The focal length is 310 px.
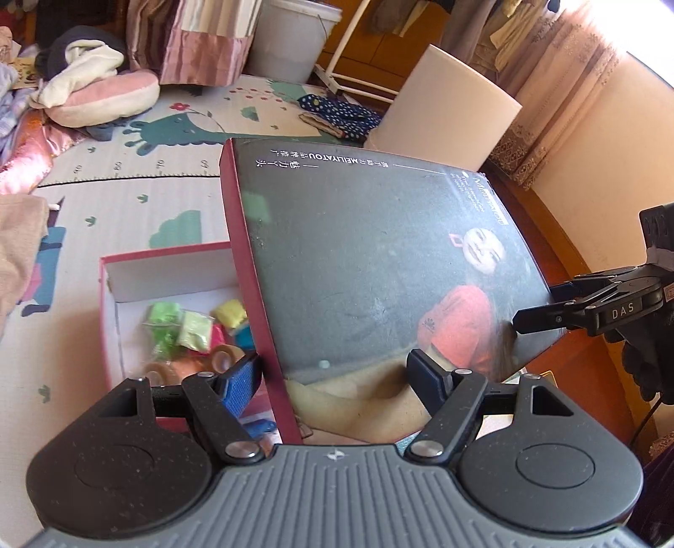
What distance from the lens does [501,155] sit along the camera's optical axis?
1196 mm

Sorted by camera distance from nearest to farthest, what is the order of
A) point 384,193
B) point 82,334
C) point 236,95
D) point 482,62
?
point 384,193 → point 82,334 → point 236,95 → point 482,62

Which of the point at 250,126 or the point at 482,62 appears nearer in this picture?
the point at 250,126

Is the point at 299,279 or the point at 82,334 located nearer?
the point at 299,279

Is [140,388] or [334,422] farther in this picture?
[334,422]

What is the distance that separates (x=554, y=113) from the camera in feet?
3.05

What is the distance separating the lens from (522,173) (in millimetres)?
1130

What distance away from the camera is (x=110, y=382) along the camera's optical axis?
245 mm

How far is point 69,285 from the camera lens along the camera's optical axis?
1.196 ft

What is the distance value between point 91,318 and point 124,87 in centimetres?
55.2

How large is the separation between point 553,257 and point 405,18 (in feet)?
4.13

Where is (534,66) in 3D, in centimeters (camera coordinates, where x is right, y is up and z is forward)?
(87.5, 93.7, 93.0)

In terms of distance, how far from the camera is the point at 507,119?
2.017 ft

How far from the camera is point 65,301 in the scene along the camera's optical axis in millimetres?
349

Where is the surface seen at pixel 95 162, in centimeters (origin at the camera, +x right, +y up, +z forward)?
(-53.2, 26.4, 51.5)

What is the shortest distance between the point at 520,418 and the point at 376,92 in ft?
5.07

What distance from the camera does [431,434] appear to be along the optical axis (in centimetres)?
6.5

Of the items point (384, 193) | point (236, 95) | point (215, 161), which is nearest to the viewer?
point (384, 193)

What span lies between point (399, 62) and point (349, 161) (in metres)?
1.69

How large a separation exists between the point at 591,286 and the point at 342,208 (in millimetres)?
260

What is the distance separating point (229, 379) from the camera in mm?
100

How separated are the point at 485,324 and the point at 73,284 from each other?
0.54 m

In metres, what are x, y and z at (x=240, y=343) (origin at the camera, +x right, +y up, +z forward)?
(-0.125, -0.083, 0.402)
